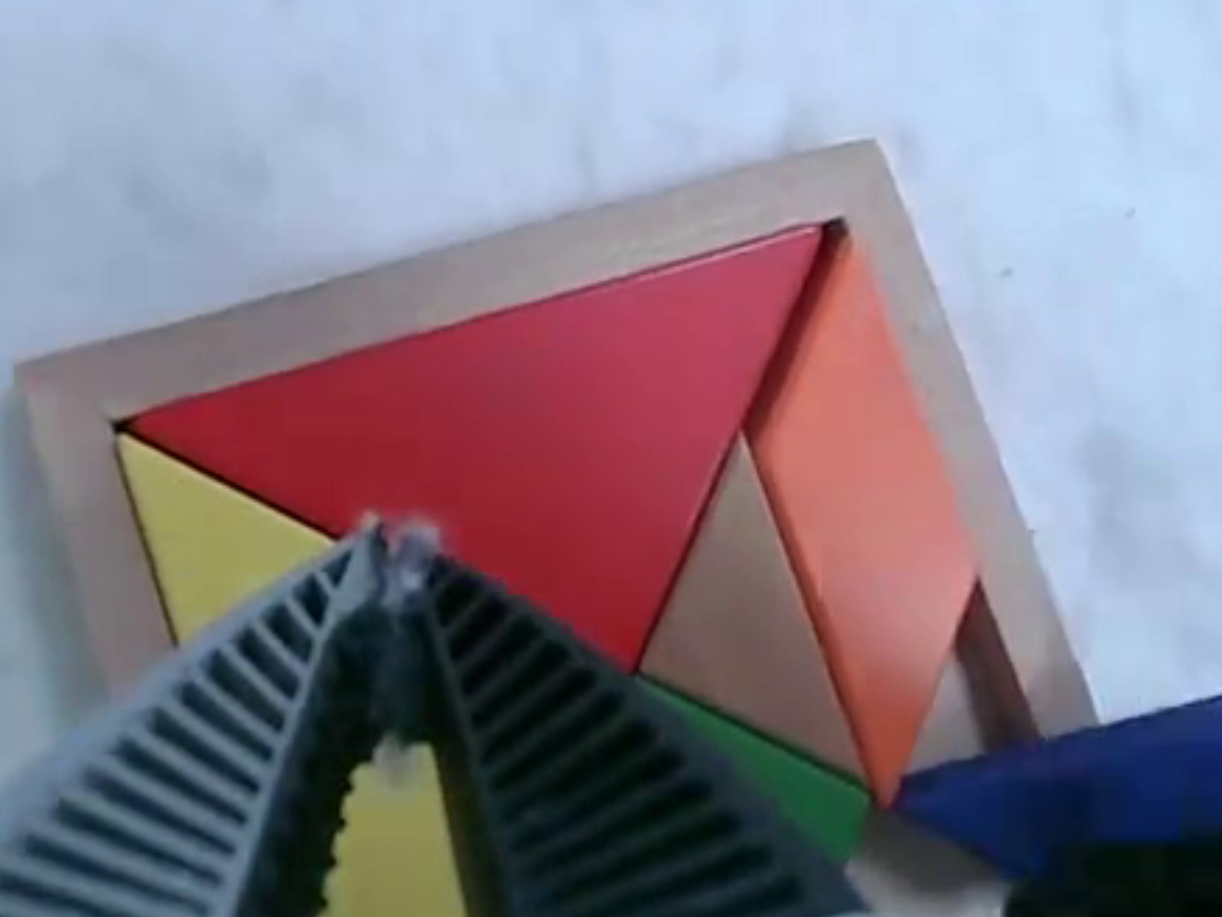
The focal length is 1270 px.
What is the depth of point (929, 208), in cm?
17.3
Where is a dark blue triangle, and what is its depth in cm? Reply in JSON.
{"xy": [1038, 811], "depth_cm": 14.4}
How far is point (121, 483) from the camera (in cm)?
14.0
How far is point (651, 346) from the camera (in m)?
0.155
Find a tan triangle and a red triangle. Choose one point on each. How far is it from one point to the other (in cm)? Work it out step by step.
Tan triangle: pixel (732, 643), depth: about 14.9 cm
Red triangle: pixel (559, 430), depth: about 15.0 cm
Difference across the image: about 3.2 cm
Depth difference = 15.0 - 14.9 = 0.1 cm
Total distance = sqrt(difference across the image^2 + depth difference^2) = sqrt(3.2^2 + 0.1^2) = 3.2 cm
